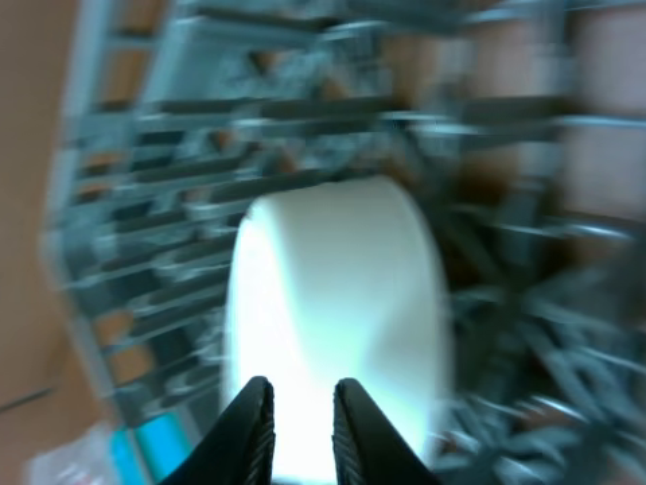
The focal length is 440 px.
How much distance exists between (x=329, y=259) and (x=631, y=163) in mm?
106

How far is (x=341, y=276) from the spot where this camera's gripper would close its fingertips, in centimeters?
5.1

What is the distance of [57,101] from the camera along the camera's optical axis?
0.326m

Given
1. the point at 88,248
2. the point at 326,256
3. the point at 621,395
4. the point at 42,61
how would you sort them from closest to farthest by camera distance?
1. the point at 326,256
2. the point at 621,395
3. the point at 42,61
4. the point at 88,248

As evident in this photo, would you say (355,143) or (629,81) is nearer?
(629,81)

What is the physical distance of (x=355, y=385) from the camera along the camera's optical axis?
8.7cm

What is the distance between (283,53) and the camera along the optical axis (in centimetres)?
24.2

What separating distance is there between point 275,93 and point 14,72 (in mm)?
191

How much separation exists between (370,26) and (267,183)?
0.085m

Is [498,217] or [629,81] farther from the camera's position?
[498,217]

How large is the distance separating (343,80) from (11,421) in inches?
42.08

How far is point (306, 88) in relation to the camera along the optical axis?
0.234 m

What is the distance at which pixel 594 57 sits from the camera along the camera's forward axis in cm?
15.0

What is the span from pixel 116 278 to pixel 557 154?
33.8 cm

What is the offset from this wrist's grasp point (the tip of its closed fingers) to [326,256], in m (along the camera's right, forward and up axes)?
(0.006, 0.046, 0.030)

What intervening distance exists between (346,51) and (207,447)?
0.639ft

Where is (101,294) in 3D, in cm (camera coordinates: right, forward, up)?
(-18.4, 35.2, -4.3)

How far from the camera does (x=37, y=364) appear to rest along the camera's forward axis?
0.780 meters

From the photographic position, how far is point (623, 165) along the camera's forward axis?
0.496 ft

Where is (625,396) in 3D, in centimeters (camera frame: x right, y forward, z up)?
(11.1, 16.5, -5.7)

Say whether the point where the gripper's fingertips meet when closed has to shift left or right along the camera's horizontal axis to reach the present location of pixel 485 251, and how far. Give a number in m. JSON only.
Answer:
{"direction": "right", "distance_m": 0.074}

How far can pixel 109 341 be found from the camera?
337 mm

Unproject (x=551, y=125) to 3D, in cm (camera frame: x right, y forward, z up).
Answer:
(8.0, 15.7, 4.1)

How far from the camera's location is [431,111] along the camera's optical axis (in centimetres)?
19.2

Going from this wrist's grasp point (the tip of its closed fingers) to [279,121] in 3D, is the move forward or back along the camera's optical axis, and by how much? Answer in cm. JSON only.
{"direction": "forward", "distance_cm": 7.7}

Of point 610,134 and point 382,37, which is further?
point 382,37

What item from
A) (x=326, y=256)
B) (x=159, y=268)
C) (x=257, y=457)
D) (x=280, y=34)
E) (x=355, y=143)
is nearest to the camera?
(x=257, y=457)
